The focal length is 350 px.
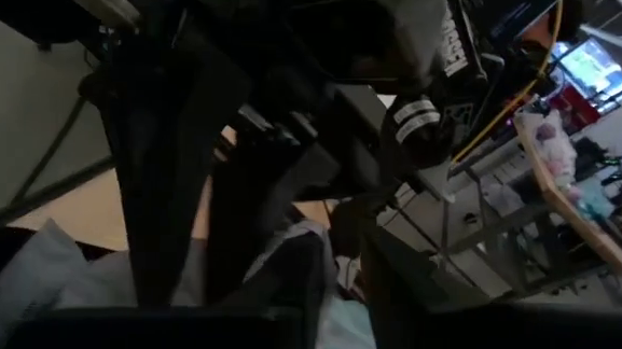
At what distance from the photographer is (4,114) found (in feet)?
3.693

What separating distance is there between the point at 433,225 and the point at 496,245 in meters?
0.378

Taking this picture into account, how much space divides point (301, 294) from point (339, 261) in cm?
62.5

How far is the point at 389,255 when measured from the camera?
0.250 feet

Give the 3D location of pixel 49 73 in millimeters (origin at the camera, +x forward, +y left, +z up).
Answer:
(1353, 1037, 399)

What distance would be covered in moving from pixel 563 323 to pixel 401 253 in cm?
4.2

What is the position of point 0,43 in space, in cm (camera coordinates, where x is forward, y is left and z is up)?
(128.6, 117.3, 49.4)

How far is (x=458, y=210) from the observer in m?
2.478

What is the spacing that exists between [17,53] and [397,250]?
5.759ft

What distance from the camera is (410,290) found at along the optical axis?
63mm

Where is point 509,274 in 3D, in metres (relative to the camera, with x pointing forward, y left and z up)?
(2.007, -1.126, -0.567)

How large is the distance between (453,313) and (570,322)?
14 millimetres

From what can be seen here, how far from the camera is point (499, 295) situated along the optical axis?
2182 millimetres

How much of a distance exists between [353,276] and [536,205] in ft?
4.919

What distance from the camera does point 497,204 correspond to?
84.36 inches

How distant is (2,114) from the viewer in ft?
3.675

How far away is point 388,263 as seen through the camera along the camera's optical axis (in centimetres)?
7.3

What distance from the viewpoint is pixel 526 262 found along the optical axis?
2.191 metres
